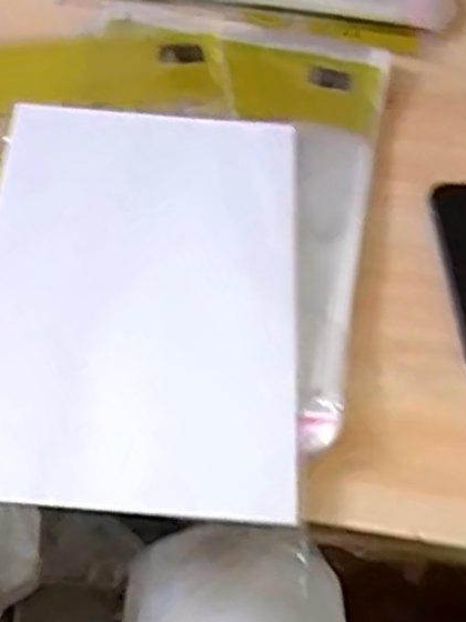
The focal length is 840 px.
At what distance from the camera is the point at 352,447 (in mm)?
517

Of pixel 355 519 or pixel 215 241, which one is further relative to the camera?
pixel 215 241

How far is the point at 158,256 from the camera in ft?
1.80

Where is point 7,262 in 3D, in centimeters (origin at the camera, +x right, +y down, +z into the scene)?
(-15.1, -3.2, 55.1)

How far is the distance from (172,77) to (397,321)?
257mm

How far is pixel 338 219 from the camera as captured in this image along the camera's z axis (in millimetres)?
583

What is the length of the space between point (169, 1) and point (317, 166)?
0.680 feet

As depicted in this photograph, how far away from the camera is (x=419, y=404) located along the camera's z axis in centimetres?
53.8

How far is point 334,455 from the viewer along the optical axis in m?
0.51

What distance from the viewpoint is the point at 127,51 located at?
639 millimetres

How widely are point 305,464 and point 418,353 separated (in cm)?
11.3

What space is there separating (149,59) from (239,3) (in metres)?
0.10

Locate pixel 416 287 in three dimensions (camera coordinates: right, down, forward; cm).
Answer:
(12.5, -1.7, 58.1)

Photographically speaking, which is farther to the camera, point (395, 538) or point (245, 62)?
point (245, 62)

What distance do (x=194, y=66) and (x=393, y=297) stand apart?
0.24m

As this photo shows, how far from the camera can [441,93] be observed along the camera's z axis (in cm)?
65.5

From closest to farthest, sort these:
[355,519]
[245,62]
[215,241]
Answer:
[355,519] < [215,241] < [245,62]

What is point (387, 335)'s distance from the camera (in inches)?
22.02

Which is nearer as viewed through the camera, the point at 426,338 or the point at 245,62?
the point at 426,338

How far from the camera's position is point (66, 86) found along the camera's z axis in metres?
0.63

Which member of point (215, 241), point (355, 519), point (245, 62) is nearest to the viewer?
point (355, 519)

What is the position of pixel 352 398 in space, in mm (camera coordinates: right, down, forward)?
(73, 53, 530)

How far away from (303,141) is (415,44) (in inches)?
5.73
